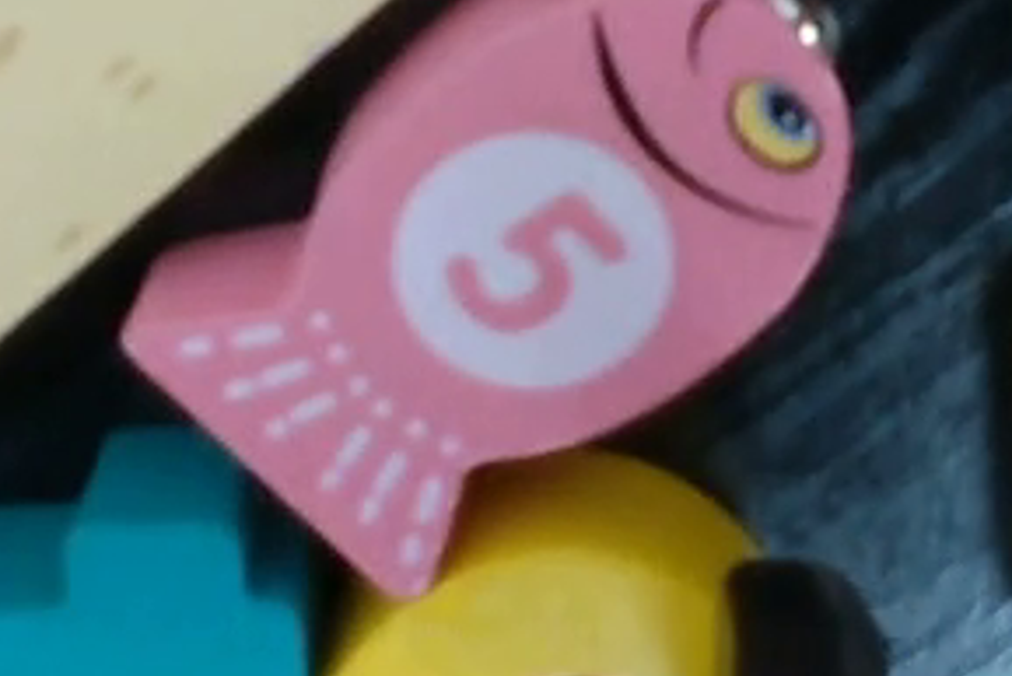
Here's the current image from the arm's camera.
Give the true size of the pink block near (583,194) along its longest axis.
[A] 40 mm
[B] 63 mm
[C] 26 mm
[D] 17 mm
A
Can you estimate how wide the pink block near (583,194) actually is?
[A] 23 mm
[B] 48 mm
A
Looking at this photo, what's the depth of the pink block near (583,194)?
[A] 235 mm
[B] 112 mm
B
